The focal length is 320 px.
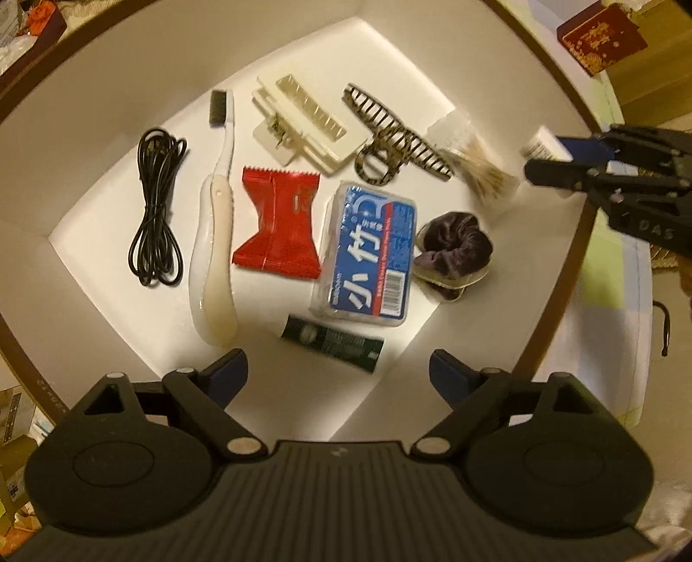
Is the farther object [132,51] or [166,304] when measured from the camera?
[166,304]

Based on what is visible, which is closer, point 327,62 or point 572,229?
point 572,229

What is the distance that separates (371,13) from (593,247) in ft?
1.247

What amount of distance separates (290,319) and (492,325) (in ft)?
0.393

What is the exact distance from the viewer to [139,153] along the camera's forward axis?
162 millimetres

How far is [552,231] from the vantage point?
6.82 inches

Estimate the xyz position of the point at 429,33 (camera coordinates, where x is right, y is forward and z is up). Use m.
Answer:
(0.077, 0.213, 0.210)

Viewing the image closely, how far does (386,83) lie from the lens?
0.243 metres

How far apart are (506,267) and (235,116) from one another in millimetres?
212

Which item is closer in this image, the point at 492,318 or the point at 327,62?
the point at 492,318

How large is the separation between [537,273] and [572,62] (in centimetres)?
55.9

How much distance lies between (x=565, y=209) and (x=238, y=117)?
0.772 ft

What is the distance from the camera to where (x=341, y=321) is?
8.18 inches

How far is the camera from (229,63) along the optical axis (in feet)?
0.604

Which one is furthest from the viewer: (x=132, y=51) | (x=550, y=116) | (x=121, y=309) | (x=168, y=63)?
(x=550, y=116)

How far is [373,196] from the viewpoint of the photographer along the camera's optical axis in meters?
0.194

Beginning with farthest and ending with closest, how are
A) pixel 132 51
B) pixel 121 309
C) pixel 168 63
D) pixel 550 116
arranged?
pixel 550 116
pixel 121 309
pixel 168 63
pixel 132 51

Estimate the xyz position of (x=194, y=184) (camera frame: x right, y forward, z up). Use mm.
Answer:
(-95, 190, 60)

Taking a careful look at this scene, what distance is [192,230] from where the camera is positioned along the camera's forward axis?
188mm

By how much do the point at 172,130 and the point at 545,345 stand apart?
25.3cm

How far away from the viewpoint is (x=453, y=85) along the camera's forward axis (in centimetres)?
24.5

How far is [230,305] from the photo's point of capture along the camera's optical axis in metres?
0.186

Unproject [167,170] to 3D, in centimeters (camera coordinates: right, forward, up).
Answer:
(-10.9, 17.4, 6.6)
